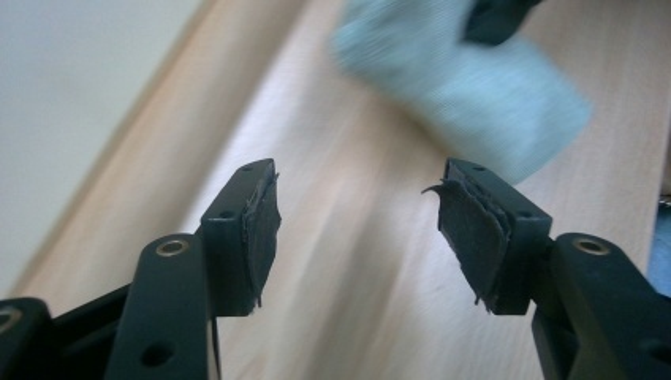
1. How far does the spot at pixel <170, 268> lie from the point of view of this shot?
6.6 centimeters
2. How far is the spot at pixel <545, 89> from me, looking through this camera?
11.3 centimeters
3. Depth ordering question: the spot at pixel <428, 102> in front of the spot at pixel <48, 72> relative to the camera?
Yes
